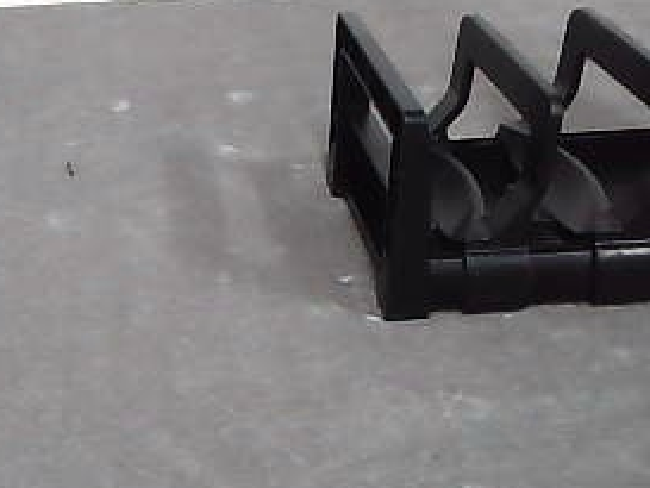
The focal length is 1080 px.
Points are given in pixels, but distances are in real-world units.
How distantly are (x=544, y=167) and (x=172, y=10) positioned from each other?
1.327 feet

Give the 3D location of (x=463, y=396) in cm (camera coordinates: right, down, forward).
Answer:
(4.5, 5.0, 36.1)

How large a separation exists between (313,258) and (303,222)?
0.032 metres

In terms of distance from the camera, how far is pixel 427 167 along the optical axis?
0.379 m

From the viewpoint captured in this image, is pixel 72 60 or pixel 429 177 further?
pixel 72 60

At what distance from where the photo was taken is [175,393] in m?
0.354

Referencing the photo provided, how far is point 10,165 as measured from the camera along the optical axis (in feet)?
1.671

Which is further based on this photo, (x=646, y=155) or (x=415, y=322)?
(x=646, y=155)

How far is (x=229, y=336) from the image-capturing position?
1.268 feet

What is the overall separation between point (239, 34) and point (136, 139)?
0.564 feet

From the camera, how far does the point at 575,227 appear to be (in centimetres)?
43.1

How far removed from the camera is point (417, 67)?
0.641 m

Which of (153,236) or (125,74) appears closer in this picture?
(153,236)

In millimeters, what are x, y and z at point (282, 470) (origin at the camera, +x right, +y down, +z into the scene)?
(-13, 68, 323)

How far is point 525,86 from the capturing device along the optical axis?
411 mm

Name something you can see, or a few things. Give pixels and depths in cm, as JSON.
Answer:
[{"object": "rack", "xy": [586, 179], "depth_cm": 44.8}]

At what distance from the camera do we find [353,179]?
0.473 metres

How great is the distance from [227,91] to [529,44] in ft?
0.624
